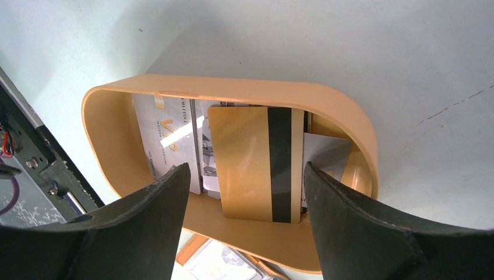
**how far do the fingers have to go forward to get to the gold credit card @ (x=256, y=132)
Roughly is fine.**
13 millimetres

